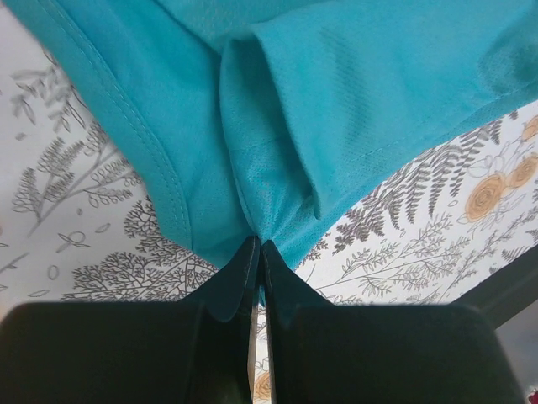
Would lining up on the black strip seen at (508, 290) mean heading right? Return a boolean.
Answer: True
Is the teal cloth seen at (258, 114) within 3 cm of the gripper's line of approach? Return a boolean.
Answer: False
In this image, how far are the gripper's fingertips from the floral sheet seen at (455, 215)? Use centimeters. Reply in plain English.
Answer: The distance separating the floral sheet seen at (455, 215) from the fingertips is 17.6 cm.
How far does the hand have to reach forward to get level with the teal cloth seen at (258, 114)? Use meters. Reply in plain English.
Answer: Only counting the approach direction, the teal cloth seen at (258, 114) is forward of the fingertip plane by 0.034 m.
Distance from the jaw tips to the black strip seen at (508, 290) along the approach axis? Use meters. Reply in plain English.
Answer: The gripper's remaining advance to be level with the black strip seen at (508, 290) is 0.077 m.
